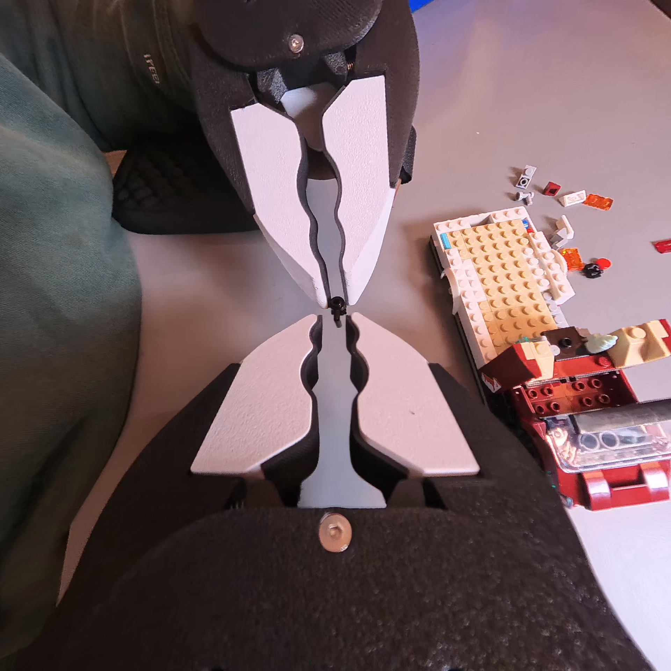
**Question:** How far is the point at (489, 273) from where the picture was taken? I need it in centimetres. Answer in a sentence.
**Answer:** The estimated depth of the point at (489, 273) from the camera is 18.3 centimetres.

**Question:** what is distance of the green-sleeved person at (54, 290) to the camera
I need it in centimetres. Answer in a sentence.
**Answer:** The distance from the camera to the green-sleeved person at (54, 290) is 17.1 centimetres.

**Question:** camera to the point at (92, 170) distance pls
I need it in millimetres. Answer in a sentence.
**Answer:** From the lens, the point at (92, 170) is about 216 millimetres away.

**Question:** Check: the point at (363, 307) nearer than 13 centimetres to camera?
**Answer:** No.

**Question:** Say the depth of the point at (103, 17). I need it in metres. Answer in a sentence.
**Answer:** The depth of the point at (103, 17) is 0.206 metres.

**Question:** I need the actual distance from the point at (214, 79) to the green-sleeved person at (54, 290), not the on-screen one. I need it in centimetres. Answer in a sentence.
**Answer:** The straight-line distance between the point at (214, 79) and the green-sleeved person at (54, 290) is 15.5 centimetres.

